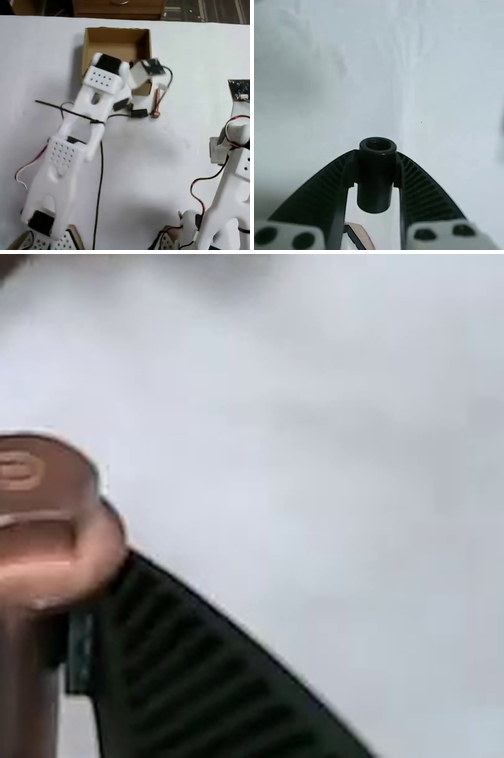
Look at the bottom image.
> How far away does point (229, 531) sit from the point where this was shot (centimeters)? Tell me briefly.
The distance between the lens and point (229, 531) is 16.5 cm.
> I want to know how far point (339, 491) is from the camera. Measure in centimeters. Tell me briefly.
The estimated depth of point (339, 491) from the camera is 16.4 cm.
> What distance separates point (70, 287) from the camera (centimeters)? Tell me briefly.
The depth of point (70, 287) is 14.7 cm.
> From the camera's viewpoint, is point (386, 742) closer in than point (321, 364)? Yes or no?
No.
> Between point (70, 287) and point (229, 531), how far is it (centimeters)? Tell me briefly.
As the crow flies, point (229, 531) to point (70, 287) is 4.3 cm.
